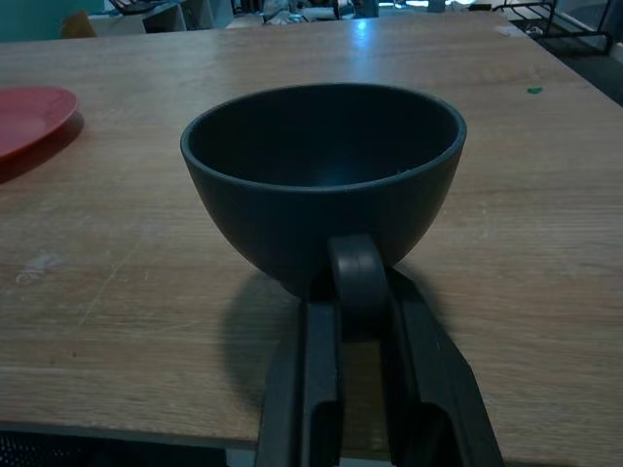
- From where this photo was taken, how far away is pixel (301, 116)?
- ~0.171 meters
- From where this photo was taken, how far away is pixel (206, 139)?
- ~0.142 meters
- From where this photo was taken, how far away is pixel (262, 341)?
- ~0.166 meters
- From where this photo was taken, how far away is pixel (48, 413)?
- ~0.150 meters
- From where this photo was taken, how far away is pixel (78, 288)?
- ~0.201 meters
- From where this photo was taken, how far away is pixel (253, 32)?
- ~0.635 meters
